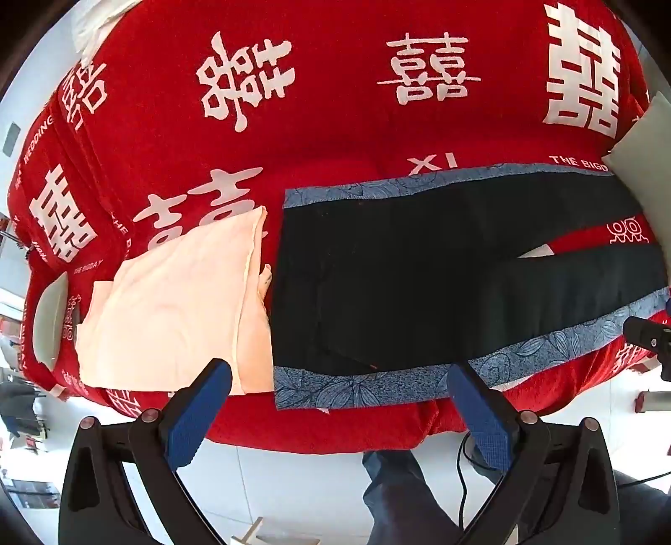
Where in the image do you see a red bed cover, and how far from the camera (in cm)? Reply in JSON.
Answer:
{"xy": [336, 126], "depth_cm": 42.5}

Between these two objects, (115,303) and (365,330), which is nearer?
(365,330)

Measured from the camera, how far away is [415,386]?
28.8 cm

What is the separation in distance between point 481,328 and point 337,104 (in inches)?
17.39

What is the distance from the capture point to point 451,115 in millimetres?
387

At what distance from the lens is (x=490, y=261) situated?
1.066 ft

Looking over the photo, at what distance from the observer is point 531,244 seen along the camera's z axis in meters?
0.323

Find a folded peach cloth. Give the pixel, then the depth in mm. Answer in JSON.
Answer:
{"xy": [176, 315], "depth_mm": 406}

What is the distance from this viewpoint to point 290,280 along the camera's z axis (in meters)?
0.374

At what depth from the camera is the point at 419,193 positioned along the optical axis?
0.418 m

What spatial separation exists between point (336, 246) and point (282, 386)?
0.216 m

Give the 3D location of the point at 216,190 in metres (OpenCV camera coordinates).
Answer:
(-0.279, -0.221, 0.519)

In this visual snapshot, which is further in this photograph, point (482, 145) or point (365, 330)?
point (482, 145)

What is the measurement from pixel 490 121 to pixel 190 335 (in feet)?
2.307

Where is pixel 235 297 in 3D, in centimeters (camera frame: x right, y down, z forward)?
(-16.0, 1.8, 38.4)

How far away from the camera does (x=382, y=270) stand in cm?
35.7

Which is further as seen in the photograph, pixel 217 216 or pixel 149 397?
pixel 217 216

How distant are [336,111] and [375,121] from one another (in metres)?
0.077

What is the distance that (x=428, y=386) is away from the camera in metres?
0.286
